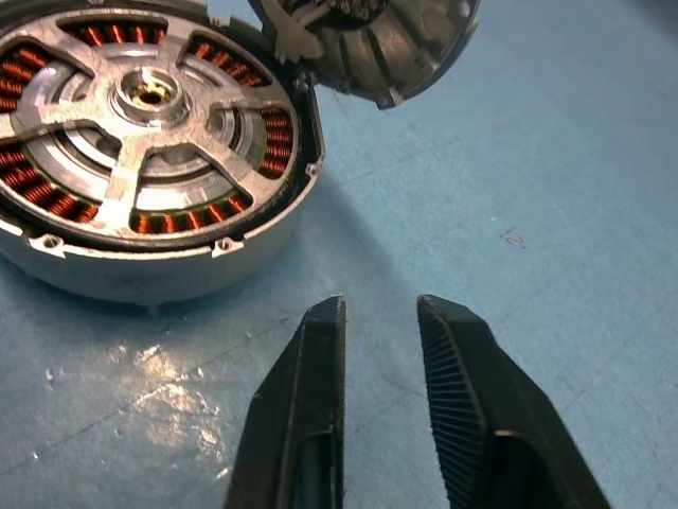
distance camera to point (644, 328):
8 in
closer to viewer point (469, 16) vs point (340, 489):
Point (340, 489)
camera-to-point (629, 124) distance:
11 in
